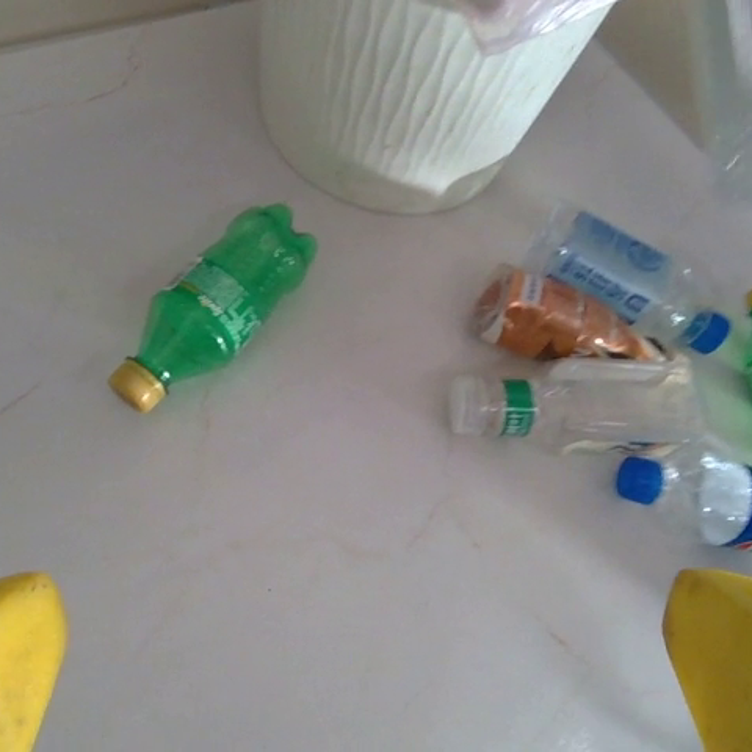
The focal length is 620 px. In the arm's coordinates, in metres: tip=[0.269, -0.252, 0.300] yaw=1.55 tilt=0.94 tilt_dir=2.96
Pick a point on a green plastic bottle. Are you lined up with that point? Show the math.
Green plastic bottle: pixel (204, 317)
Where the gripper would land, going straight down: (254, 664)
Error right in the picture ≈ -0.045 m
Error up in the picture ≈ 0.183 m
Picture right, in the arm's axes = (cos(yaw), sin(yaw)) = (cos(1.55), sin(1.55)) = (0.021, 1.000)
Picture up, in the arm's axes = (-sin(yaw), cos(yaw)) = (-1.000, 0.021)
Move = error right × picture right + error up × picture up = -0.045 × (0.021, 1.000) + 0.183 × (-1.000, 0.021) = (-0.184, -0.041) m
Goal = tip + move = (0.269, -0.252) + (-0.184, -0.041) = (0.085, -0.293) m
Length of the move = √((-0.184)² + (-0.041)²) = 0.189 m
Lined up (within 0.02 m)? 0.189 ≥ 0.02, so no
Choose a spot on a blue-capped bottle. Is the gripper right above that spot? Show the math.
Blue-capped bottle: pixel (657, 293)
Where the gripper would land, going straight down: (254, 664)
Error right in the picture ≈ 0.270 m
Error up in the picture ≈ 0.243 m
Picture right, in the arm's axes = (cos(yaw), sin(yaw)) = (cos(1.55), sin(1.55)) = (0.021, 1.000)
Picture up, in the arm's axes = (-sin(yaw), cos(yaw)) = (-1.000, 0.021)
Move = error right × picture right + error up × picture up = 0.270 × (0.021, 1.000) + 0.243 × (-1.000, 0.021) = (-0.237, 0.275) m
Goal = tip + move = (0.269, -0.252) + (-0.237, 0.275) = (0.032, 0.023) m
Length of the move = √((-0.237)² + 0.275²) = 0.363 m
Lined up (within 0.02 m)? 0.363 ≥ 0.02, so no
